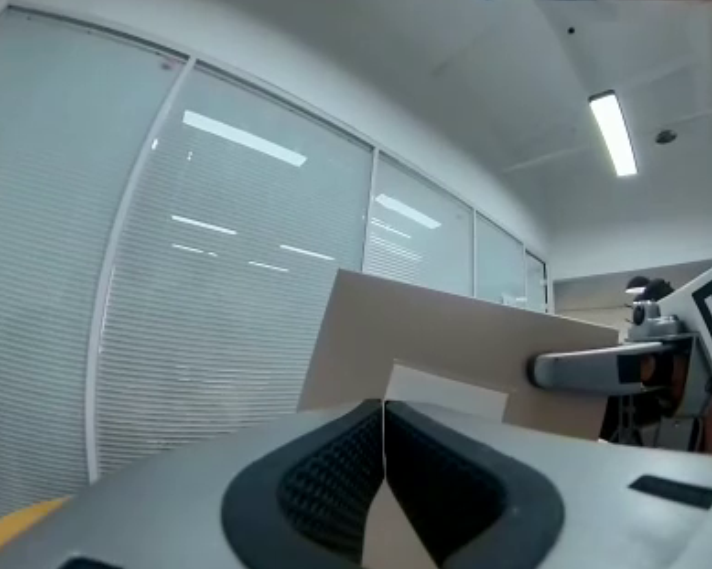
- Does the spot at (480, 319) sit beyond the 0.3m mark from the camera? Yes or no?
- no
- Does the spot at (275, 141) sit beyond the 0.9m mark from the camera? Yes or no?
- yes
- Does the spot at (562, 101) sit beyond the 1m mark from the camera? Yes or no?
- yes
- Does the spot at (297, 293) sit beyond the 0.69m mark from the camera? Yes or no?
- yes
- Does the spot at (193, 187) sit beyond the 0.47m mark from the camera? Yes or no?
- yes
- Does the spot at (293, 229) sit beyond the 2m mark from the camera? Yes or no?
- no
